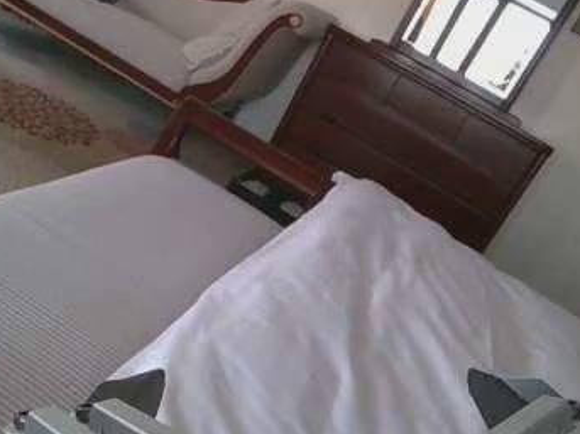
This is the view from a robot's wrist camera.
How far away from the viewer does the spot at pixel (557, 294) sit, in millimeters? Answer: That's 3561 millimeters.
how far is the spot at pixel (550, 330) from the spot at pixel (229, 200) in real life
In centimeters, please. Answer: 80 centimeters
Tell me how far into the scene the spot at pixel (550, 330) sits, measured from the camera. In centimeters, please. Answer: 138 centimeters from the camera.
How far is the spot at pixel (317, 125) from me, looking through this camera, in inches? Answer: Maybe 128 inches.
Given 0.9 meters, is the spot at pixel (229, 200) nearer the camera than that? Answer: No.
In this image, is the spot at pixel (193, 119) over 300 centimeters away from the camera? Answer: No.
